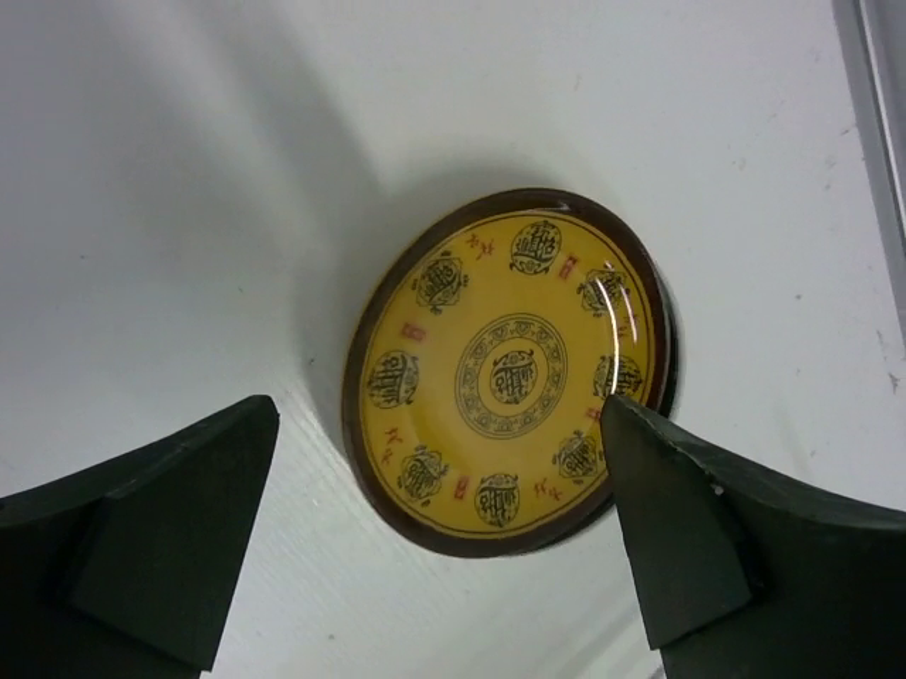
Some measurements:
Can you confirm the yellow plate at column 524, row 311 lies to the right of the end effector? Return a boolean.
true
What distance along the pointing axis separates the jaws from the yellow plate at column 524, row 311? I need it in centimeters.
7.3 cm
